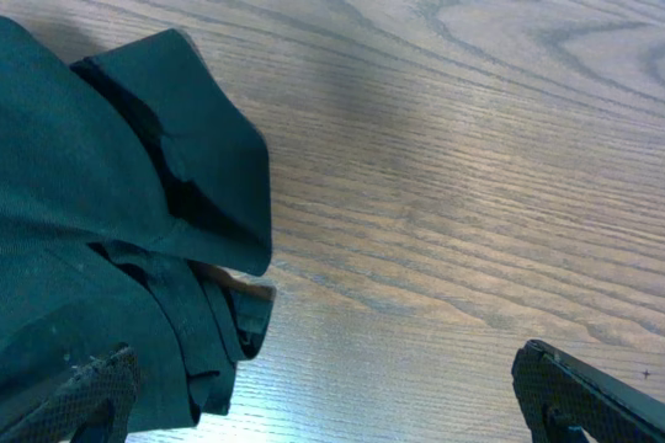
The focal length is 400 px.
(1) how far from the black garment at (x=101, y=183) are the gripper tips right now
Report lengths in centimeters. Answer in JSON.
Solution: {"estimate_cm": 19.1}
